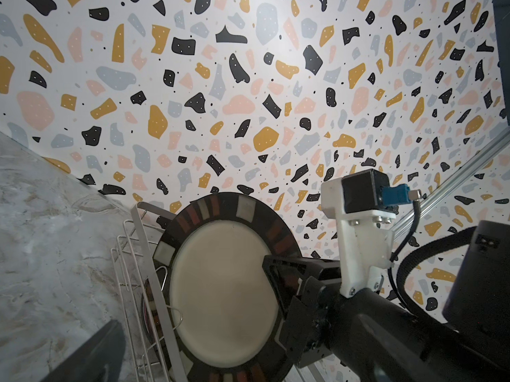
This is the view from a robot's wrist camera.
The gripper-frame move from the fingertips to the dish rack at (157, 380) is 4.2 in left, 10.0 in down and 4.6 in forward.
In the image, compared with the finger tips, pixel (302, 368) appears lower.
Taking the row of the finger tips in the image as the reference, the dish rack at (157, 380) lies below it.
